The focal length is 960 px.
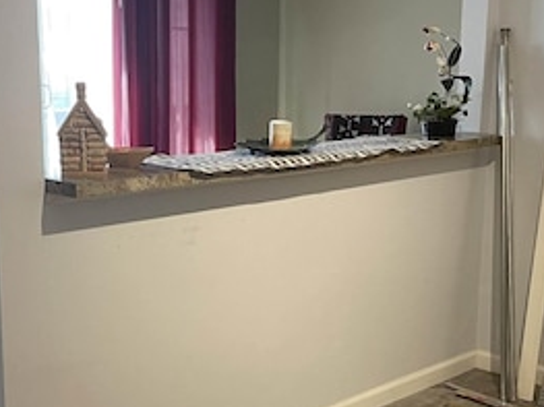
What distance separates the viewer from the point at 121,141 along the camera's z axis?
7.32 meters

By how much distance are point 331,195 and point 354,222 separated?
0.56 ft

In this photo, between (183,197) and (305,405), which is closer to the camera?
(183,197)

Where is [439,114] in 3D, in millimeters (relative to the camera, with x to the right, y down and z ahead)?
(667, -350, 3859)

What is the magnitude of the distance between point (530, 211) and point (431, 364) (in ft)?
2.48

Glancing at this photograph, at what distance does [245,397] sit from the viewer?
126 inches

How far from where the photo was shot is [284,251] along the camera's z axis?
3.27 metres

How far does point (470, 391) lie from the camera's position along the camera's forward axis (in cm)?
389

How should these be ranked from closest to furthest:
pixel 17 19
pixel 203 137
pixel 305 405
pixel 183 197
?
pixel 17 19 → pixel 183 197 → pixel 305 405 → pixel 203 137

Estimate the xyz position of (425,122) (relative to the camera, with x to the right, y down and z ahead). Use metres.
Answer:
(0.61, -0.32, 3.88)

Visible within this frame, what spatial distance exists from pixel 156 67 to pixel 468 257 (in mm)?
3849

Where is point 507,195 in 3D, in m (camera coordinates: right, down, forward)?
(0.97, -0.03, 3.96)

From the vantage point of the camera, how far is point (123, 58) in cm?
713

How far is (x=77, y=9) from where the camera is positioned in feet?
22.9

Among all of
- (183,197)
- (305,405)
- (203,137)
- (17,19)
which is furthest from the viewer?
(203,137)

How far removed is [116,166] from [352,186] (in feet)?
3.29

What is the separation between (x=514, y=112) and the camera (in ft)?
13.1

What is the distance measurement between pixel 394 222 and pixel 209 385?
3.43ft

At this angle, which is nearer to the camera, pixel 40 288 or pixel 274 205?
pixel 40 288

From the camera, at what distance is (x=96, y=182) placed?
2.58 meters

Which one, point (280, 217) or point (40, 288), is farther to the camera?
point (280, 217)

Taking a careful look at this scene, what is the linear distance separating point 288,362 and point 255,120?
4933 mm

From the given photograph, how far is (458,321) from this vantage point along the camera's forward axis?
4100 millimetres
